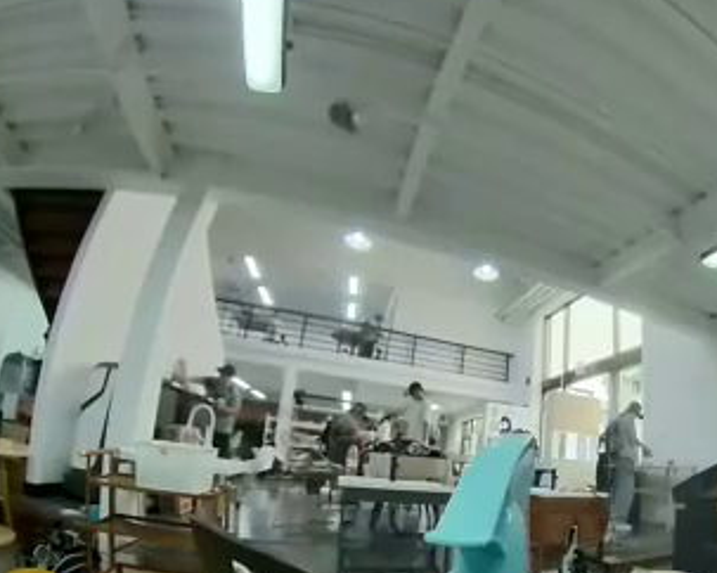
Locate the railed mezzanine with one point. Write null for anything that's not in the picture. [375, 344]
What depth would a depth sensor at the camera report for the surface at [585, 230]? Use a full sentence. Looking through the camera, the surface at [585, 230] is about 2.60 metres away.
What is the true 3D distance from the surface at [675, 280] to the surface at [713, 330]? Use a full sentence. Taking depth into account, the surface at [675, 280] and the surface at [713, 330] are 1.15 metres apart.
